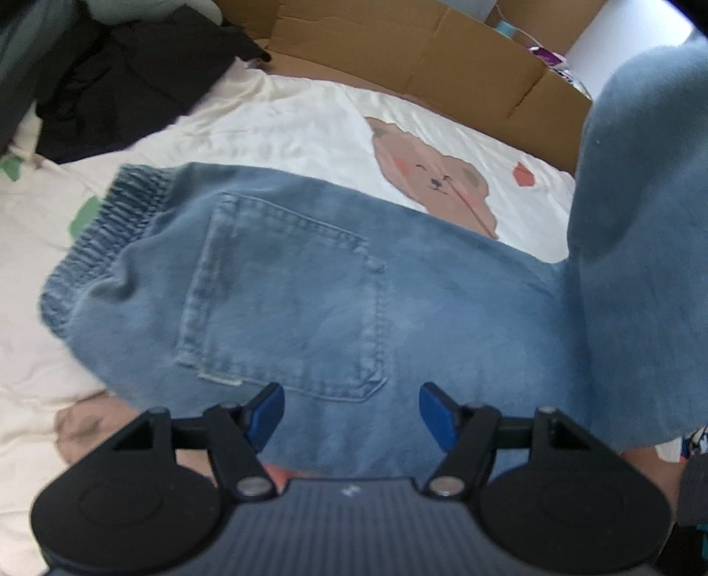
The elastic waistband near [102, 231] has a depth from the camera of 18.0 centimetres.
Looking at the bear-print sheet near [288, 115] and the cardboard wall near [421, 49], what sits nearer the lens is the bear-print sheet.
The point at [410, 116] appears at a camera distance of 46.3 centimetres.
The real-world distance between the point at [323, 182] and the bear-print sheet near [288, 115] is approximately 16.1 centimetres.
In this image, the depth of the point at [359, 346] is roughly 25.4 centimetres.
The camera depth at the point at [453, 240] is 33.2 centimetres.
